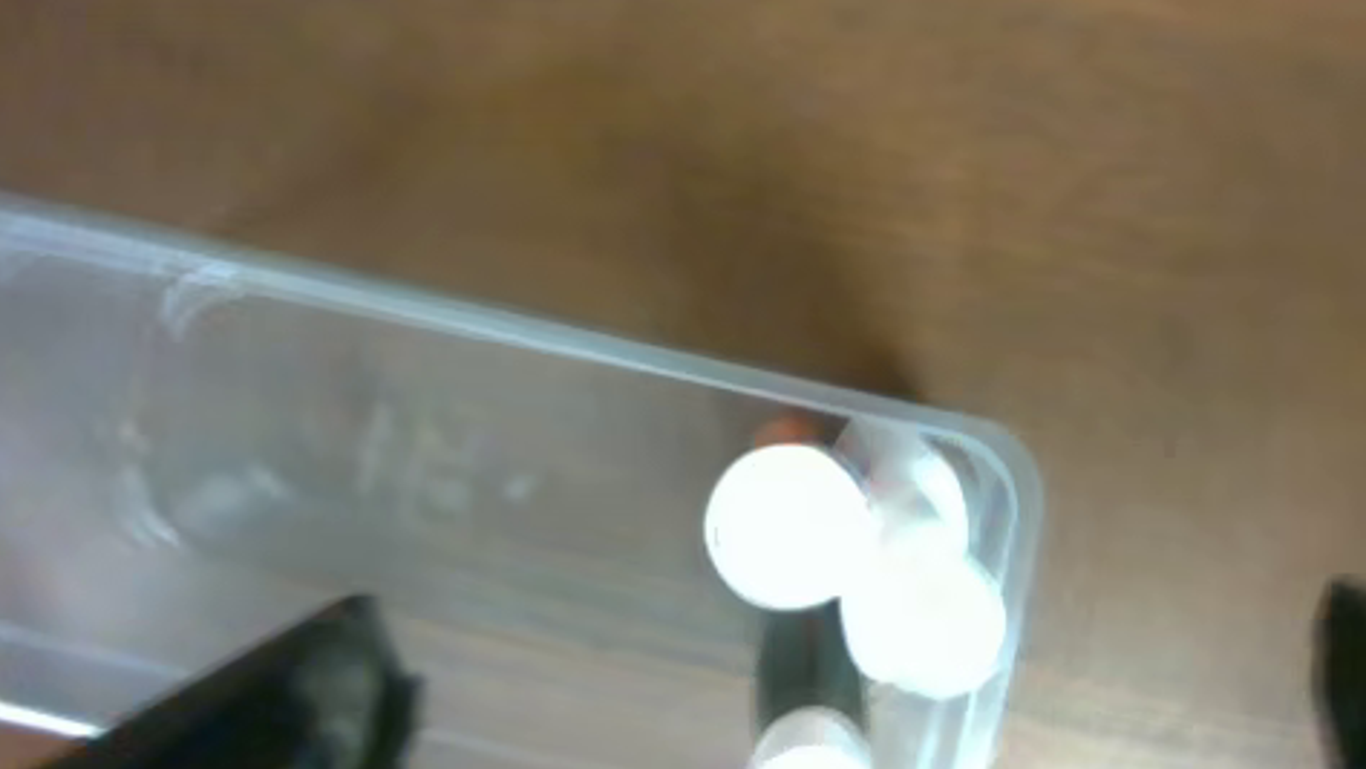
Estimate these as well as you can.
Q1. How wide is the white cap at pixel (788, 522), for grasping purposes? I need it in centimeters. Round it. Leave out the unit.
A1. 4

